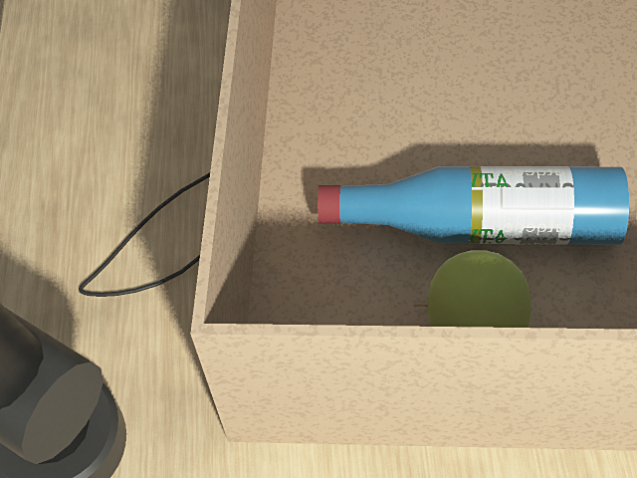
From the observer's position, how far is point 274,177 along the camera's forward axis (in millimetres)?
838

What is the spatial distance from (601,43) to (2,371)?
0.60 meters

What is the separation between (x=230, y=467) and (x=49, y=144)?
0.34m

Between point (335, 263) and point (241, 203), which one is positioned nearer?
point (241, 203)

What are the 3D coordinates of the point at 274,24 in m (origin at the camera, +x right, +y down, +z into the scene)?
(-0.041, -0.199, 0.930)

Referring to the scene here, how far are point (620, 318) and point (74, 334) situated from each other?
0.41 metres

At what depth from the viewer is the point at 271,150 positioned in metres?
0.85

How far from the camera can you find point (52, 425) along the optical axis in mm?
616

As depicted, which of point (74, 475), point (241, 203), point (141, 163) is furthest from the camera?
point (141, 163)

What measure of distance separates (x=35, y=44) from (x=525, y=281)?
1.697 feet

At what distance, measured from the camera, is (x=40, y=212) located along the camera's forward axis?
83.5 centimetres

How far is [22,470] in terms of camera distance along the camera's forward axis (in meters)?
0.68

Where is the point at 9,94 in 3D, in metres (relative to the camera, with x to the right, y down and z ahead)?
(-0.279, -0.131, 0.907)

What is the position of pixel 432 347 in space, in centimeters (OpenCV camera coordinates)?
(6.5, 6.2, 57.7)

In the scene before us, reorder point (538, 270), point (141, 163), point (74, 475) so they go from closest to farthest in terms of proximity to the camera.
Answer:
point (74, 475) < point (538, 270) < point (141, 163)

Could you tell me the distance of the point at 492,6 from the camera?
36.63 inches

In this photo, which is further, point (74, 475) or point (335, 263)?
point (335, 263)

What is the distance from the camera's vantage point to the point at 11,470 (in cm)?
67.9

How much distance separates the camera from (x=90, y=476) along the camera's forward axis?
2.229 feet

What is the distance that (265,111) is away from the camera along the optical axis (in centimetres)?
86.7

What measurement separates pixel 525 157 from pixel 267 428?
1.050 ft

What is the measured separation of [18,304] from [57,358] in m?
0.20
